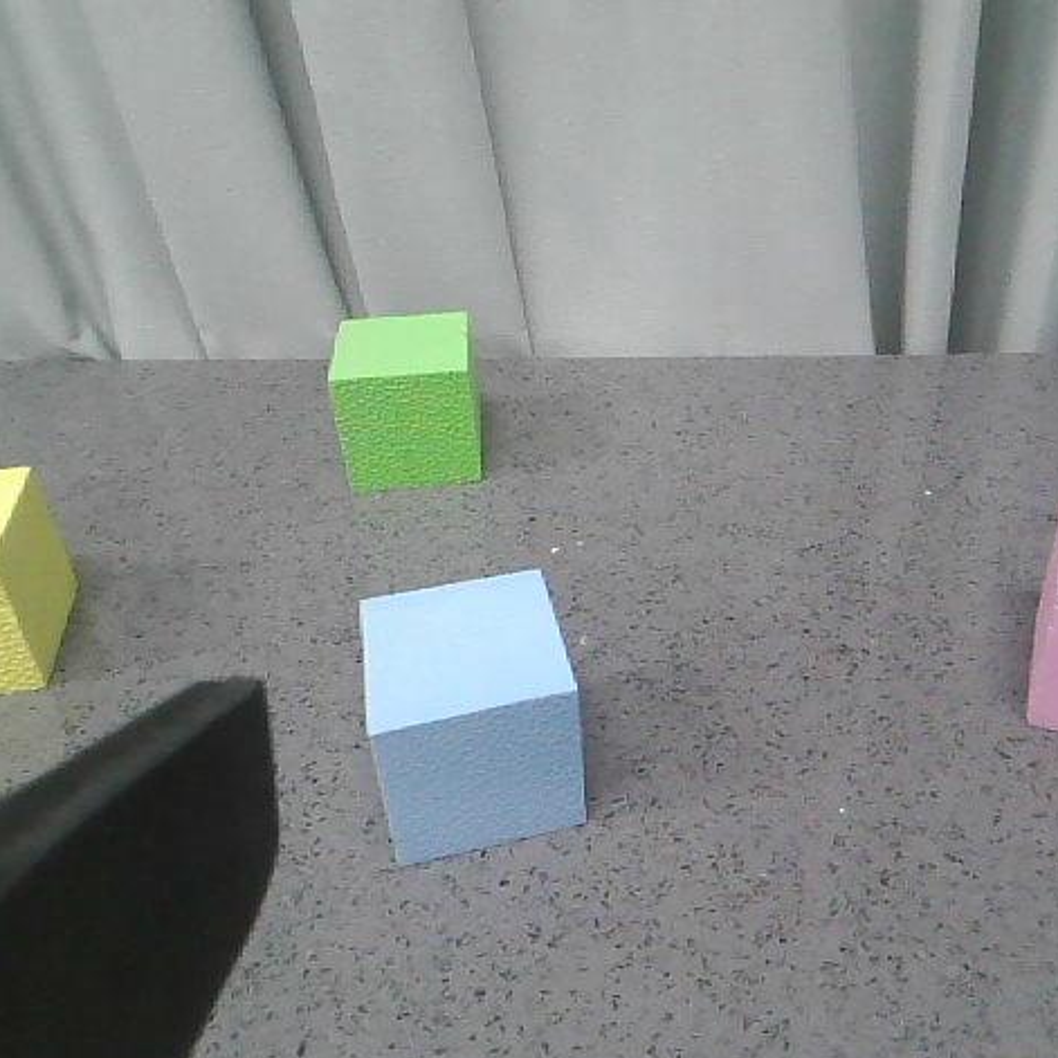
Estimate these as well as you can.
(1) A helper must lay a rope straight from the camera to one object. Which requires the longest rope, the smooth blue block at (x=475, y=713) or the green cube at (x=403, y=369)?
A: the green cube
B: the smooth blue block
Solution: A
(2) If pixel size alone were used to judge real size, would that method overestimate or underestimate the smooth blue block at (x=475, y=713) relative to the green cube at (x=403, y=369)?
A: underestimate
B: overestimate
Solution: B
